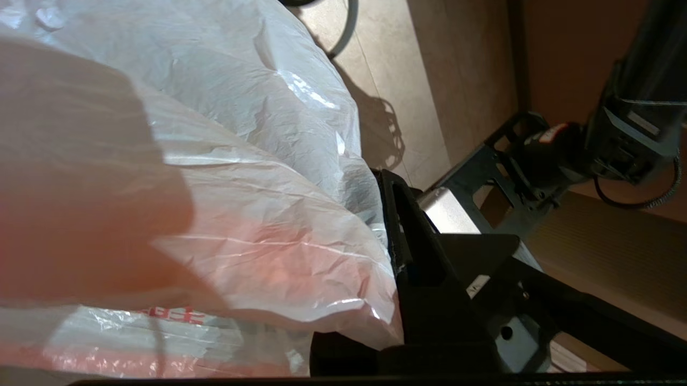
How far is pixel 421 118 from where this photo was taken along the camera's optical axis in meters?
1.00

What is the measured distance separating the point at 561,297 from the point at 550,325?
2.1 cm

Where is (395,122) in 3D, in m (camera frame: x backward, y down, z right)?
(-0.953, -0.200, 0.139)

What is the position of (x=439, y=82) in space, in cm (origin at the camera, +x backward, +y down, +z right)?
(-99.1, -32.1, 26.9)

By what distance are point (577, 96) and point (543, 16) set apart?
0.25 meters

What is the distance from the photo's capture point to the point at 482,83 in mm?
1079

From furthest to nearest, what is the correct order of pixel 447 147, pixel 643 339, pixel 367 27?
pixel 447 147 → pixel 367 27 → pixel 643 339

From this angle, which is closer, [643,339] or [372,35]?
[643,339]

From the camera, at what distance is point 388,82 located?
902 millimetres

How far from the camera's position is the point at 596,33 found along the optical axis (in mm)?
887

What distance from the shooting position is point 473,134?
1.12m

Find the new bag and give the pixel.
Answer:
[242,176]

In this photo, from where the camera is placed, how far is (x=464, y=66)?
102.2 centimetres

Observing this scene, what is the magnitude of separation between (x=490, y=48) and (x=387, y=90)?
401 mm

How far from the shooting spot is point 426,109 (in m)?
1.00

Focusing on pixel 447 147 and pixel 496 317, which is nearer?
pixel 496 317

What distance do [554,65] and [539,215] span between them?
2.381ft

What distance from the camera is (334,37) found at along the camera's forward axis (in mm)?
787
